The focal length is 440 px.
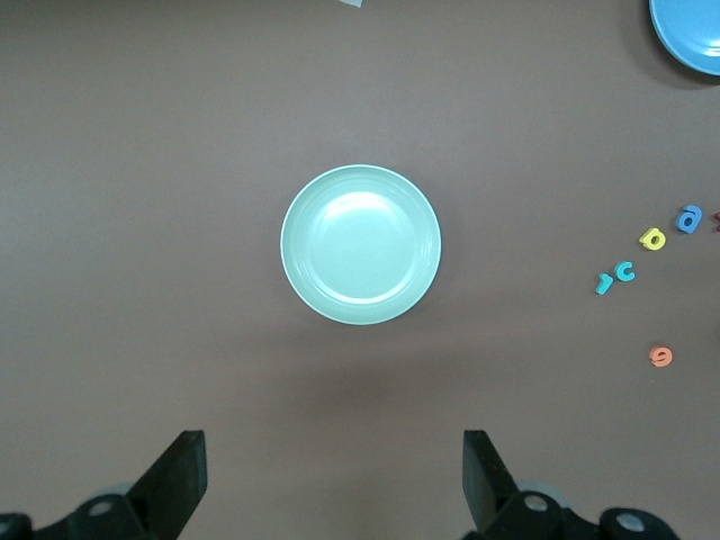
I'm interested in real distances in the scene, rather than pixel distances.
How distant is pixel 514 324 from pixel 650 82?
13.48 inches

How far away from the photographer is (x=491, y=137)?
0.544 meters

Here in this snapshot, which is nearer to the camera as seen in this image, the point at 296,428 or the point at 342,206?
the point at 342,206

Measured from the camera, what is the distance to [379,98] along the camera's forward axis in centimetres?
54.0

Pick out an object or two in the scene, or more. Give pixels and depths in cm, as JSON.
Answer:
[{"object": "green plate", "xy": [360, 244], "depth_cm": 55.7}]

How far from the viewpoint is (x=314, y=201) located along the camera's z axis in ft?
1.786

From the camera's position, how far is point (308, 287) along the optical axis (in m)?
0.556

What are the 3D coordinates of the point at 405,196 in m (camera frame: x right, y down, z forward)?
(0.052, -0.097, 0.539)

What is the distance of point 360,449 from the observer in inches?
23.48

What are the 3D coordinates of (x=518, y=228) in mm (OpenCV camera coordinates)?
(198, -59, 557)

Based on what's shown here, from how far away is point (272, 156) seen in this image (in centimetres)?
55.0

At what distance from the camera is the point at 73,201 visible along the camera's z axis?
0.561m

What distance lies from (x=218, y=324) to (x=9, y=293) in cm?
28.3

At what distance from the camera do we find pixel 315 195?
541 mm

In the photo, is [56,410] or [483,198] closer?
[483,198]

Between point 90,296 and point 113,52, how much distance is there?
31.3 cm

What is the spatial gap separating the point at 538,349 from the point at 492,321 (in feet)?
0.241
